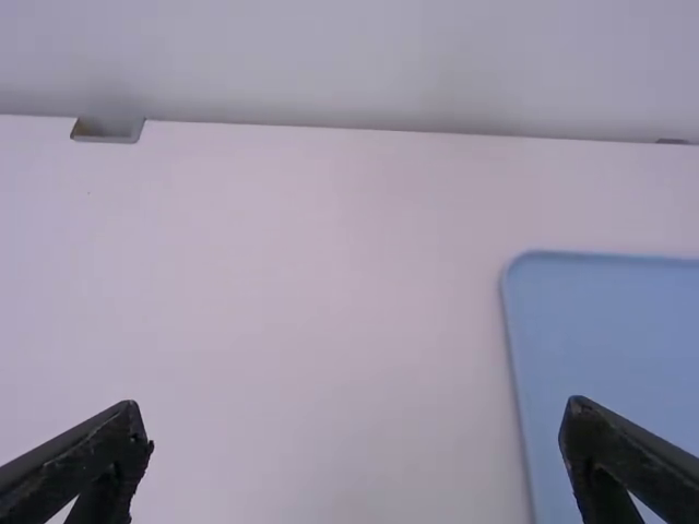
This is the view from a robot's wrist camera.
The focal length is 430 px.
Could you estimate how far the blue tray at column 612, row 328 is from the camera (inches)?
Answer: About 12.9in.
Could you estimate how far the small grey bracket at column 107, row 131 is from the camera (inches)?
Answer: About 16.4in.
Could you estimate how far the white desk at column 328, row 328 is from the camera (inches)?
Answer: About 12.7in.
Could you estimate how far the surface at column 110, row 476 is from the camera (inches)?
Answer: About 3.3in.
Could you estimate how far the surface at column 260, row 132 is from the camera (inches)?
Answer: About 16.5in.
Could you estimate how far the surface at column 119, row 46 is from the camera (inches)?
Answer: About 14.9in.
